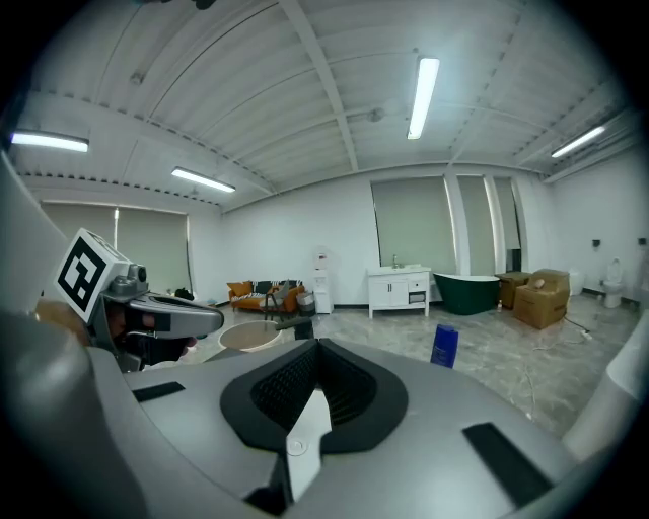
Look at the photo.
the point at column 420, row 306 depth estimate	215 cm
the point at column 224, row 228 distance to camera	385 cm
the point at column 319, row 208 distance from viewpoint	303 cm
